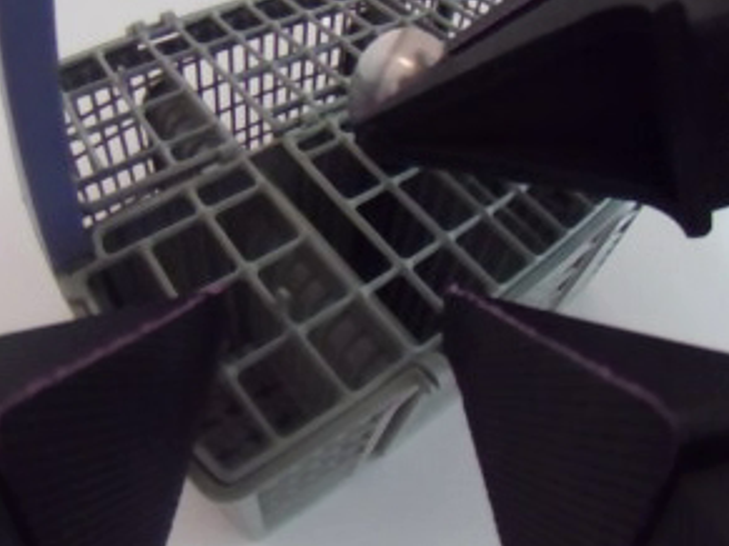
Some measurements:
Depth to pixel (x=707, y=321), please.
279 mm
Report the point-to-point distance between the utensil at (x=392, y=58) and pixel (x=296, y=281).
61 mm
how much farther is the utensil at (x=392, y=58) compared to pixel (x=304, y=427)
28 mm
Distance from camera: which is greater, pixel (x=48, y=401) or pixel (x=344, y=164)?
pixel (x=344, y=164)
Which is closest to the camera between pixel (x=116, y=366) and pixel (x=296, y=281)?
pixel (x=116, y=366)
Report the depth value at pixel (x=452, y=537).
209 mm
